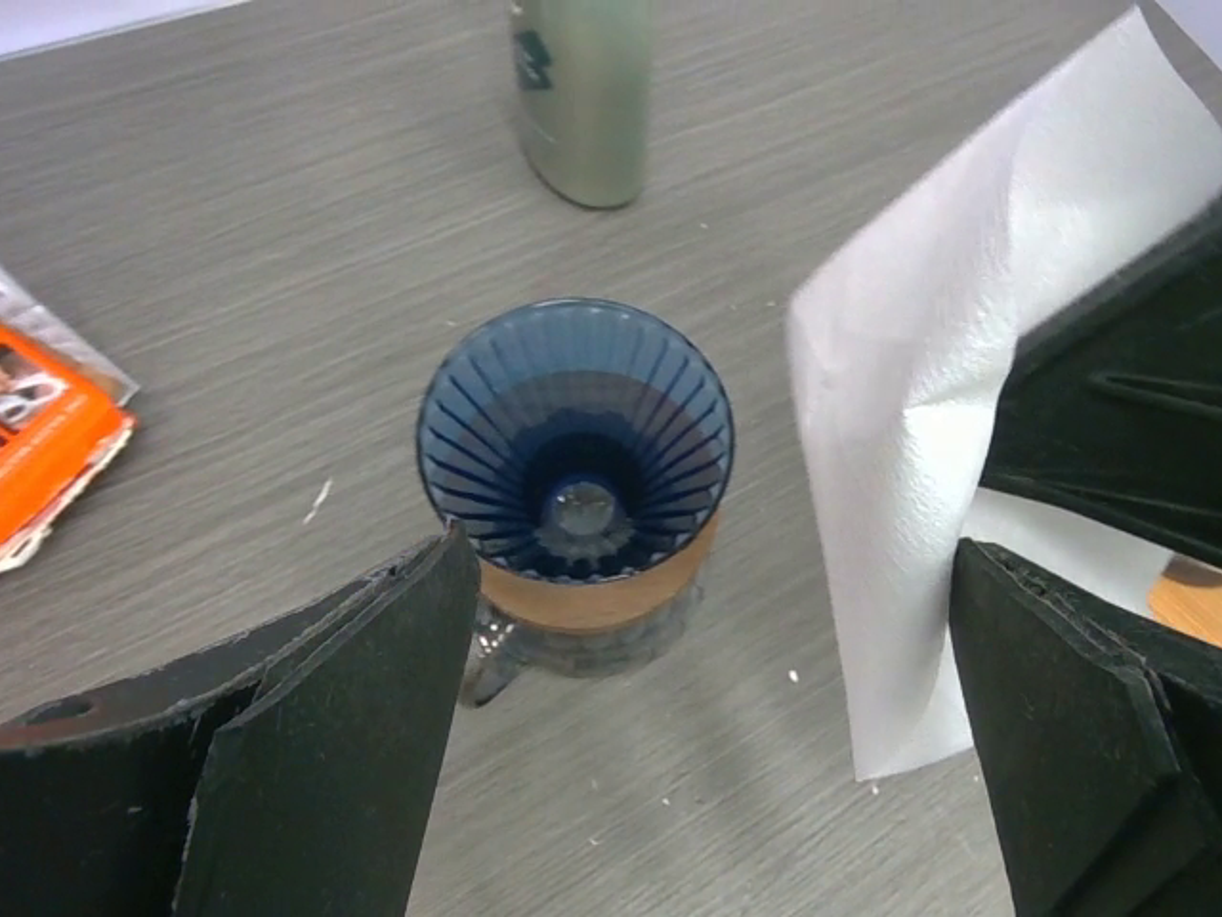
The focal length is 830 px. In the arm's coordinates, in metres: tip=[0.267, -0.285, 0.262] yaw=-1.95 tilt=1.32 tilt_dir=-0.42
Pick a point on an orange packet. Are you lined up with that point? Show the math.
Orange packet: at (27, 428)
Spot straight below the gripper: (646, 738)
Offset right in the image ≈ -0.270 m
Offset up in the image ≈ 0.116 m
Image right, in the arm's axes = (cos(yaw), sin(yaw)) = (cos(-1.95), sin(-1.95)) = (-0.370, -0.929)
Image up, in the arm's axes = (-sin(yaw), cos(yaw)) = (0.929, -0.370)
Move = offset right × image right + offset up × image up = -0.270 × (-0.370, -0.929) + 0.116 × (0.929, -0.370) = (0.208, 0.208) m
Goal = tip + move = (0.267, -0.285) + (0.208, 0.208) = (0.475, -0.077) m
Distance to move = √(0.208² + 0.208²) = 0.294 m
Lined up (within 0.02 m)? 0.294 ≥ 0.02, so no
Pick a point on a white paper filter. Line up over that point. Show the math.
White paper filter: at (1100, 161)
Spot straight below the gripper: (646, 738)
Offset right in the image ≈ 0.051 m
Offset up in the image ≈ 0.046 m
Image right, in the arm's axes = (cos(yaw), sin(yaw)) = (cos(-1.95), sin(-1.95)) = (-0.370, -0.929)
Image up, in the arm's axes = (-sin(yaw), cos(yaw)) = (0.929, -0.370)
Move = offset right × image right + offset up × image up = 0.051 × (-0.370, -0.929) + 0.046 × (0.929, -0.370) = (0.024, -0.064) m
Goal = tip + move = (0.267, -0.285) + (0.024, -0.064) = (0.291, -0.349) m
Distance to move = √(0.024² + (-0.064)²) = 0.068 m
Lined up before the move (within 0.02 m)? 0.068 ≥ 0.02, so no
